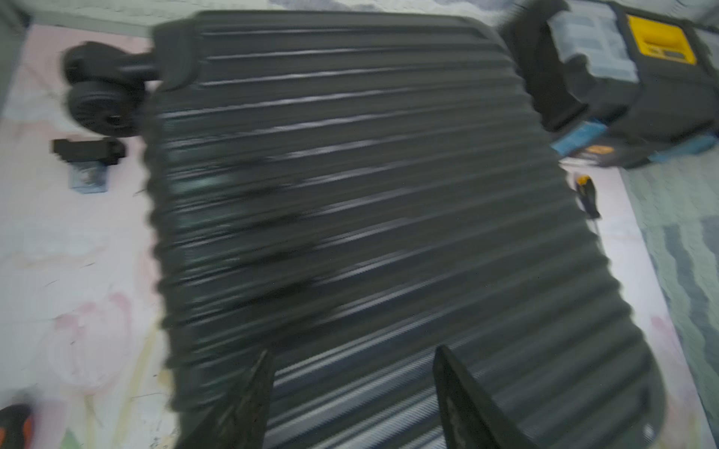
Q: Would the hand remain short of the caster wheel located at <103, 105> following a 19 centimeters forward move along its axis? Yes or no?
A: No.
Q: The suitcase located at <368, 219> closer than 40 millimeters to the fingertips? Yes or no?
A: No.
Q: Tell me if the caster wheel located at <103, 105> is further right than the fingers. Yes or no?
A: No.
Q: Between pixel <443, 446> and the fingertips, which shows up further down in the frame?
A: Pixel <443, 446>.
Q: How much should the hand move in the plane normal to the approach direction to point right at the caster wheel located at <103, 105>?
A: Left: 19.2 centimeters, up: 7.4 centimeters.
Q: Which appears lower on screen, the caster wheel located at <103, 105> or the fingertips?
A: The fingertips.
